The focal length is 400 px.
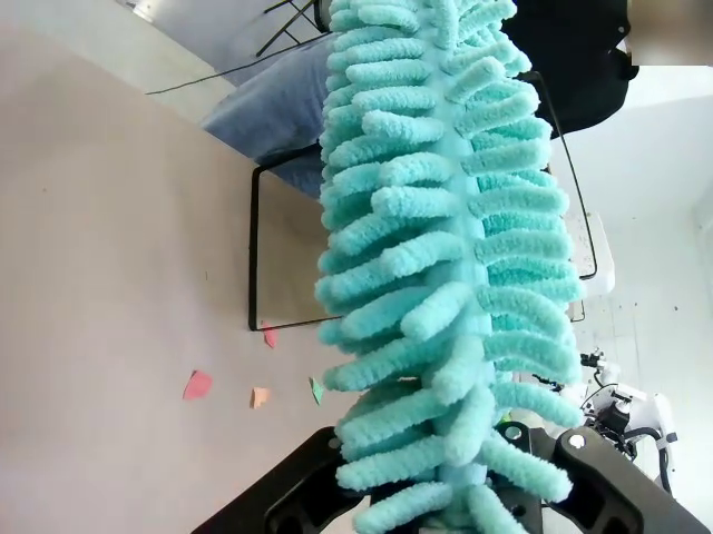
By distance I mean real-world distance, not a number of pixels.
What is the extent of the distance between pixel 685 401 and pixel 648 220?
5.038ft

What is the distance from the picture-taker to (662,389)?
96.22 inches

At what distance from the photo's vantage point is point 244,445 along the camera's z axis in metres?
0.40

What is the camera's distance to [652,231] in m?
2.74

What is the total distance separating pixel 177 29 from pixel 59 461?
1.98 meters

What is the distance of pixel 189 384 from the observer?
0.36 m

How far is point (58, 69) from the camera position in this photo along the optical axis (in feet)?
0.88

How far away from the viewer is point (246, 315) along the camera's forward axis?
0.45 m

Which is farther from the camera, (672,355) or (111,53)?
(672,355)

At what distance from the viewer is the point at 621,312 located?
2813 mm

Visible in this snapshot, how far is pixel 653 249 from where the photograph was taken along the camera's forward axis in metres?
2.71

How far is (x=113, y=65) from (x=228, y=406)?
1.45m

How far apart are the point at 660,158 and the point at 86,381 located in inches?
118.65

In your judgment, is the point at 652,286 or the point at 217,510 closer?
the point at 217,510

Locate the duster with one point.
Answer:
[440,256]

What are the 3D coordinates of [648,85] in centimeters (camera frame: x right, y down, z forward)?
(157.2, -101.1, 158.3)

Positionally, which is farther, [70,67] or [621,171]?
[621,171]

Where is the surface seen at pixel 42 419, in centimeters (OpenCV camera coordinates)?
(-23.9, 11.2, 22.6)
